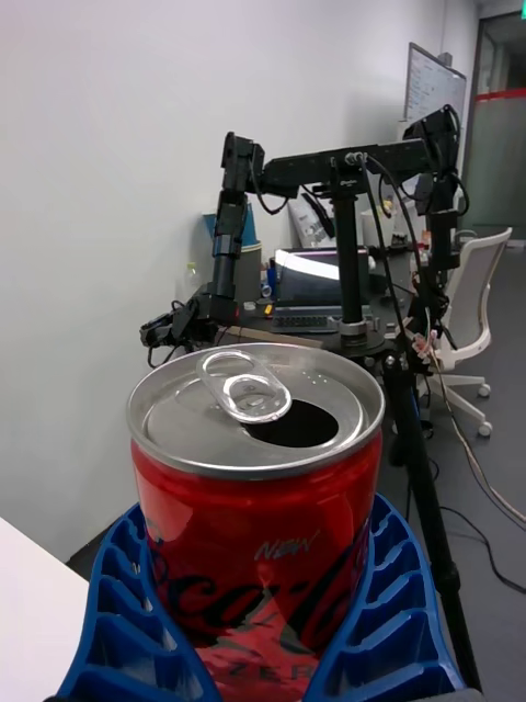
The estimated depth of the surface at (495, 670) from the camera is one hundred fourteen centimetres.
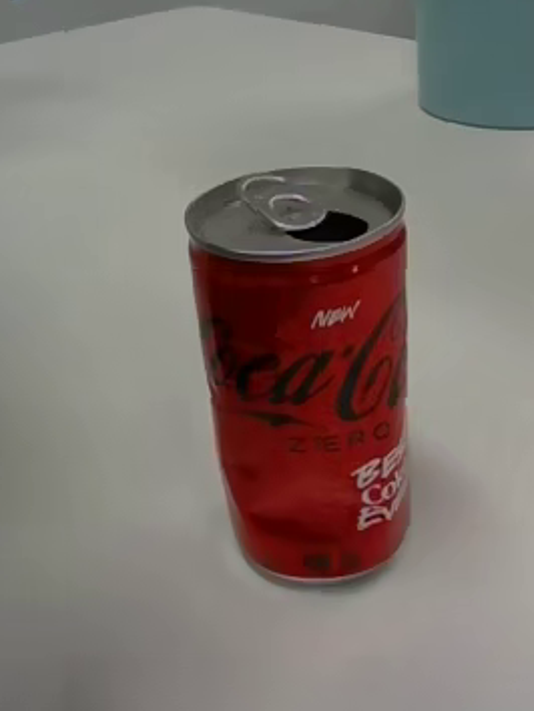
The estimated depth of the can at (304, 380) from the camera is eighteen centimetres.
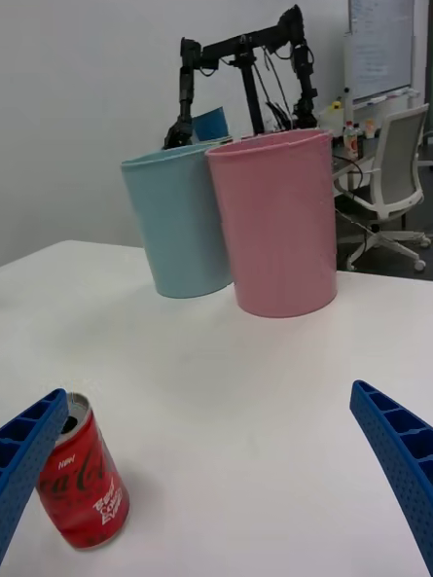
The estimated depth of the can at (81, 485) from the camera is twenty-five centimetres.
